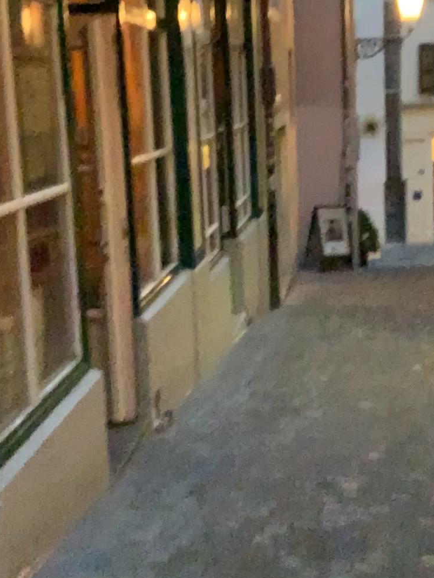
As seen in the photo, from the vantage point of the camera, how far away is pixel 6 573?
9.65 feet

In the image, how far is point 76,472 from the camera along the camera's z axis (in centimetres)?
378

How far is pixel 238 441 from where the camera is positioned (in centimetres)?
480

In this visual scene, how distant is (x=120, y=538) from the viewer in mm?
3552

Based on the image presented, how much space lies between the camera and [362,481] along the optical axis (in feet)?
13.8

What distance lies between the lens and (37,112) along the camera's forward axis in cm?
363

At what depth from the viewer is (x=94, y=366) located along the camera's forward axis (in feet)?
15.2

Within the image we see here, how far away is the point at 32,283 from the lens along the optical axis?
11.6 feet

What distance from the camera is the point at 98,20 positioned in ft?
15.5
